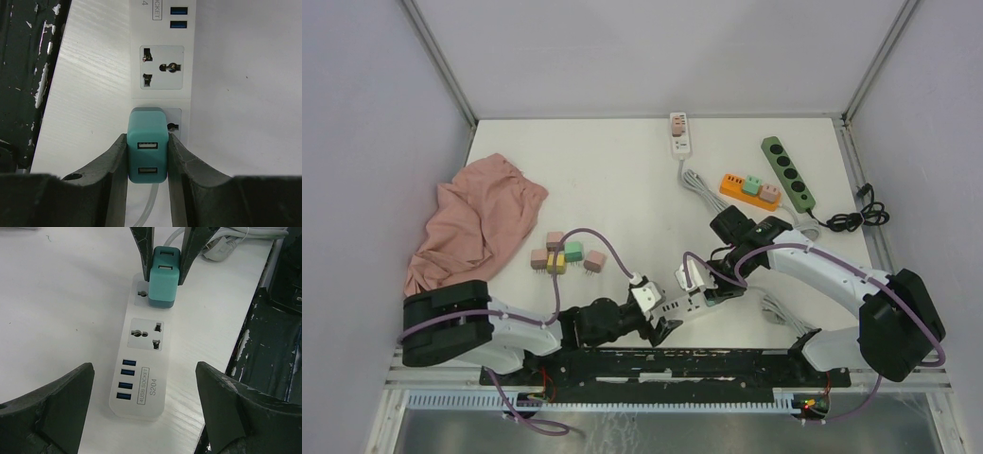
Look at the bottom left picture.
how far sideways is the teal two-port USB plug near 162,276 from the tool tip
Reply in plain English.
Looks like 15 mm right.
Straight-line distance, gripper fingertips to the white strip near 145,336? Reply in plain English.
Roughly 64 mm.
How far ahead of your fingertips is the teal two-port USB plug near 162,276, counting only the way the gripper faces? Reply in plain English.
Around 75 mm forward.
